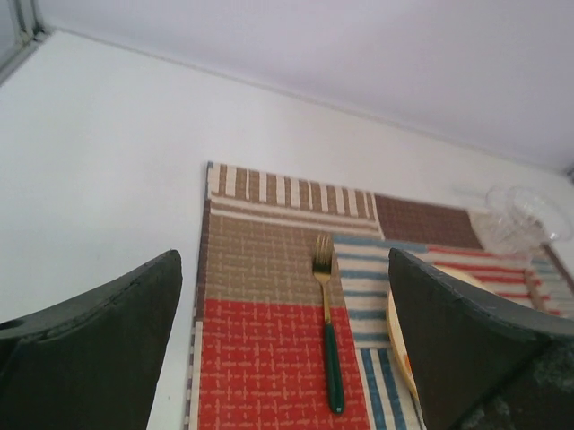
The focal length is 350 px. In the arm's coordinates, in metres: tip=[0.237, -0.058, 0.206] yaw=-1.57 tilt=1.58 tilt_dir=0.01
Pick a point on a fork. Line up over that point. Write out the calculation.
Fork: at (324, 248)
Spot straight below the gripper: (216, 383)
Gap right in the picture: about 0.112 m
Gap up in the picture: about 0.167 m
Picture right, in the arm's axes = (cos(yaw), sin(yaw)) = (cos(-1.57), sin(-1.57)) = (0.001, -1.000)
Picture up, in the arm's axes = (-sin(yaw), cos(yaw)) = (1.000, 0.001)
Move = gap right * picture right + gap up * picture up = 0.112 * (0.001, -1.000) + 0.167 * (1.000, 0.001) = (0.167, -0.112) m
Target = tip + move = (0.237, -0.058) + (0.167, -0.112) = (0.404, -0.170) m
Length of the move = sqrt(0.167^2 + (-0.112)^2) = 0.201 m
Lined up before the move (within 0.02 m)? 0.201 >= 0.02, so no
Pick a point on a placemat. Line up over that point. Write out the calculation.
Placemat: at (256, 357)
Spot straight below the gripper: (216, 383)
Gap right in the picture: about 0.034 m
Gap up in the picture: about 0.026 m
Picture right, in the arm's axes = (cos(yaw), sin(yaw)) = (cos(-1.57), sin(-1.57)) = (0.001, -1.000)
Picture up, in the arm's axes = (-sin(yaw), cos(yaw)) = (1.000, 0.001)
Move = gap right * picture right + gap up * picture up = 0.034 * (0.001, -1.000) + 0.026 * (1.000, 0.001) = (0.026, -0.034) m
Target = tip + move = (0.237, -0.058) + (0.026, -0.034) = (0.263, -0.092) m
Length of the move = sqrt(0.026^2 + (-0.034)^2) = 0.043 m
Lined up before the move (within 0.02 m)? 0.043 >= 0.02, so no
